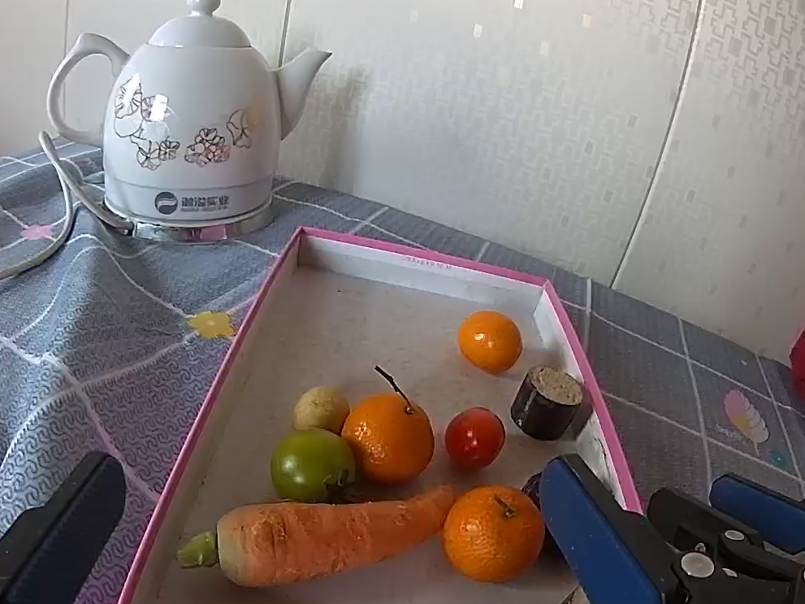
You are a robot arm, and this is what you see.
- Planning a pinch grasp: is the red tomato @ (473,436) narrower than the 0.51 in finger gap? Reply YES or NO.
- NO
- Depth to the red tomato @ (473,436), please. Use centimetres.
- 21.3 cm
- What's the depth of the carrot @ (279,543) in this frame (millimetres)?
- 149 mm
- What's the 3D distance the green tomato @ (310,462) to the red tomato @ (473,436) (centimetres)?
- 7.8 cm
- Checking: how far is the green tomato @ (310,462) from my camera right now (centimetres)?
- 18.1 cm
